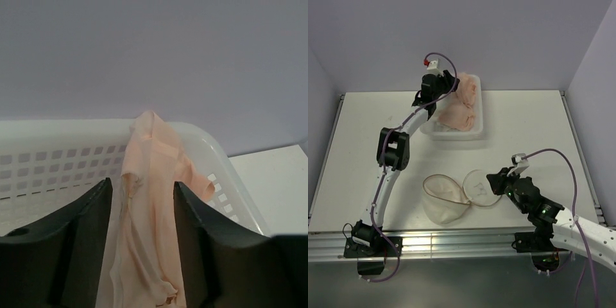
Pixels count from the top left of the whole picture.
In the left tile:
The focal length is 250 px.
The z-distance from the camera to the wall at <153, 58> is 152 mm.
The camera depth at the bra at <149, 154> is 181 mm.
The camera is separated from the white basket at <24, 170> by 165 mm.
Measured from the camera, the point at <300, 54> is 225 mm away.
In the real scene, the bra at <149, 154> and the wall at <153, 58> are separated by 65 mm, point to point.
The distance from the camera to the point at <265, 197> comes out to 411 mm.
From the look of it, the point at <38, 68> is 125 mm from the camera.
